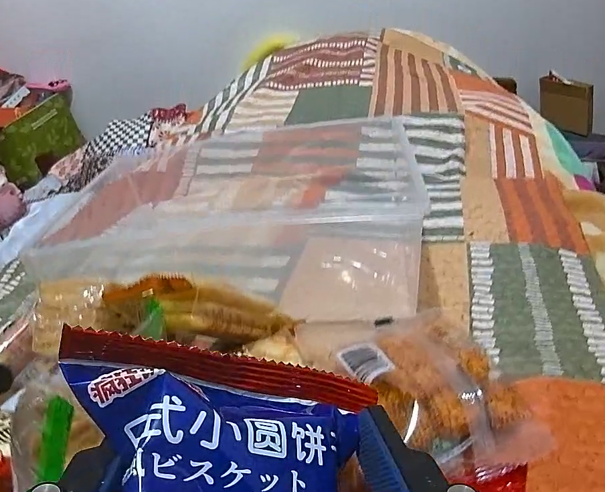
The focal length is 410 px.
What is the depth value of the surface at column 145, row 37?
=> 5ft.
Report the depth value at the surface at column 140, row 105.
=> 6ft.
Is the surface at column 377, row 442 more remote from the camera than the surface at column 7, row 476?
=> No.
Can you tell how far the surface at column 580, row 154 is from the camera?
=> 4ft.
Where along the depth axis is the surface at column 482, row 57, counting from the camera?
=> 5ft.
